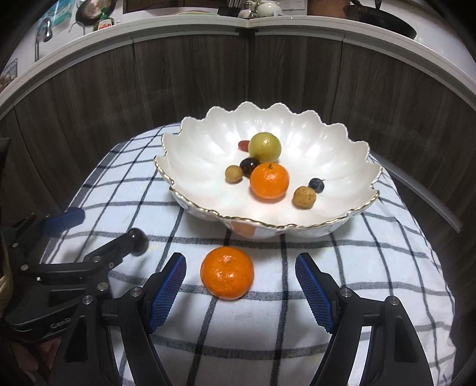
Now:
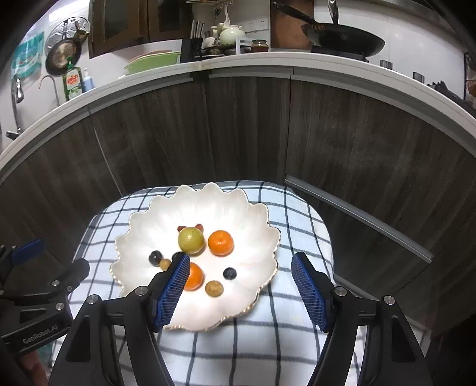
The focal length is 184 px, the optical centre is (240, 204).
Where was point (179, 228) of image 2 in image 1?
[242, 142]
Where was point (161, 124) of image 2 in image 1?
[204, 69]
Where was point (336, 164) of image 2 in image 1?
[381, 121]
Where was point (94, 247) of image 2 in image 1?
[116, 169]
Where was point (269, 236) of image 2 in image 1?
[349, 151]
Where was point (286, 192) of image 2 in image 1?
hidden
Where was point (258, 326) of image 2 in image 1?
[359, 246]
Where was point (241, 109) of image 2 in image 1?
[288, 65]
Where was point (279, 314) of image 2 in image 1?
[375, 233]
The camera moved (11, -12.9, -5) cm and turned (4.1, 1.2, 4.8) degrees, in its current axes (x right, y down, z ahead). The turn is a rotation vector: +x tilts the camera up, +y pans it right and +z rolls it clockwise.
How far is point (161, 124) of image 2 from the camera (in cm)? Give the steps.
In image 1: (204, 69)
Lens distortion: too large to triangulate
Depth ~ 57.1 cm
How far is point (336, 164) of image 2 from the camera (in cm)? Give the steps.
In image 1: (381, 121)
Lens distortion: too large to triangulate
Depth ~ 43.6 cm
